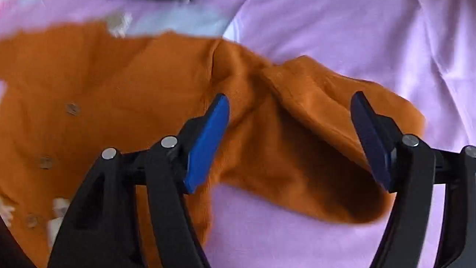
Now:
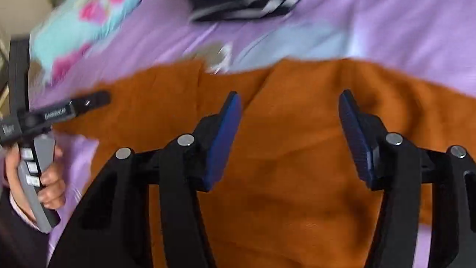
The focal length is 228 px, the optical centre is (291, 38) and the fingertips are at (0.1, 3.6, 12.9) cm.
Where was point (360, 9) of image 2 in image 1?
[247, 3]
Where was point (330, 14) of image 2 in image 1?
[222, 3]
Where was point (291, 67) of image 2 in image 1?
[173, 39]
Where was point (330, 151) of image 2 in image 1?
[185, 110]
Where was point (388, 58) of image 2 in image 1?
[258, 46]
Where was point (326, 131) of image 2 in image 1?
[186, 93]
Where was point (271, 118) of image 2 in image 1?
[145, 76]
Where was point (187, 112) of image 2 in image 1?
[82, 63]
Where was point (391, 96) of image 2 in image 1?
[245, 74]
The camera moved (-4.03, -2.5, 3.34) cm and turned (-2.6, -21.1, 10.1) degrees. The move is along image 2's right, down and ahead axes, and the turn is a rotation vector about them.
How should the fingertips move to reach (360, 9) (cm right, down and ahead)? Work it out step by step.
Same point in image 1: (247, 3)
Lens distortion: too large to triangulate
Depth ≈ 28.3 cm
Right of the camera ≈ 8.9 cm
Down from the camera ≈ -3.8 cm
Offset = (right, down, depth) - fingertips = (8.9, -3.8, 28.3) - (0.1, 3.6, 12.9) = (8.8, -7.4, 15.4) cm
If I closed now, would that point be between the fingertips? no
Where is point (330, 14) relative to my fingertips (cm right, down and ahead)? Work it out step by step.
Same point in image 1: (222, 3)
Lens distortion: too large to triangulate
Depth ≈ 30.0 cm
Right of the camera = (x - centre x) * depth / focal length = (330 - 291) * 30.0 / 228 = 5.1 cm
Down from the camera = (y - centre y) * depth / focal length = (14 - 38) * 30.0 / 228 = -3.2 cm
Offset = (right, down, depth) - fingertips = (5.1, -3.2, 30.0) - (0.1, 3.6, 12.9) = (5.0, -6.8, 17.1) cm
If I closed now, would that point be between the fingertips? no
